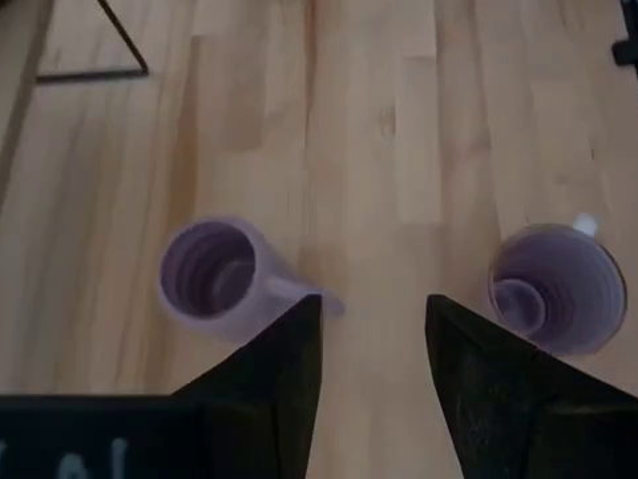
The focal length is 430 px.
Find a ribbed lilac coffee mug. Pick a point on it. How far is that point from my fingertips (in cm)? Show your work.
Where the fingertips would meet: pixel (381, 319), depth ≈ 11.0 cm
Ribbed lilac coffee mug: pixel (556, 278), depth ≈ 34.1 cm
Ahead = object depth - fingertip depth = 34.1 - 11.0 = 23.1 cm
Right of the fingertips ≈ 16.1 cm
Down from the fingertips ≈ 0.9 cm
Total distance = √(ahead² + right² + down²) = √(23.1² + 16.1² + 0.9²) = 28.2 cm
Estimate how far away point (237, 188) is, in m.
0.43
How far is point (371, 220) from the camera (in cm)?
41.1
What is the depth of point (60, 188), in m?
0.45
